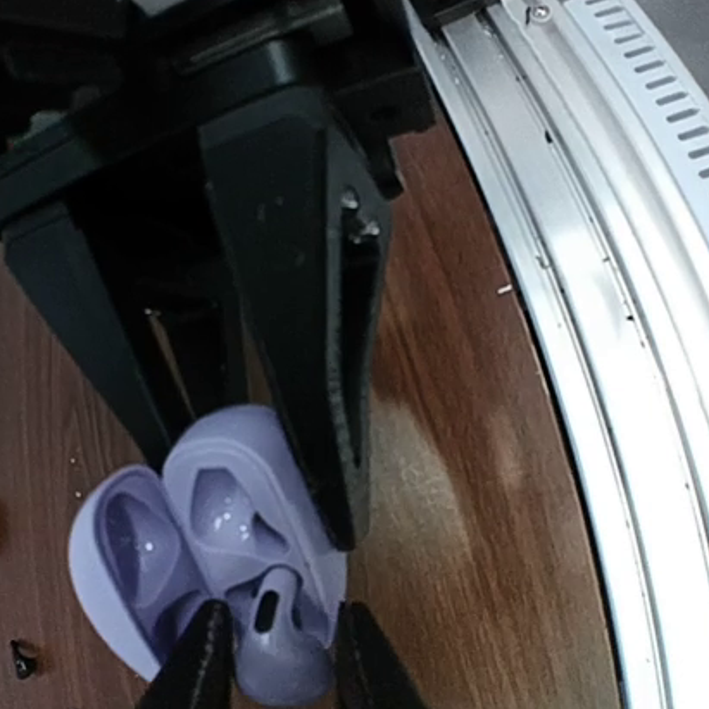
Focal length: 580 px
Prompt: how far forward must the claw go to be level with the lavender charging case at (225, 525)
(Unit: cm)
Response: It's 0.8 centimetres.

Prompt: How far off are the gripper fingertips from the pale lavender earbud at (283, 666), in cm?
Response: Distance is 1.0 centimetres.

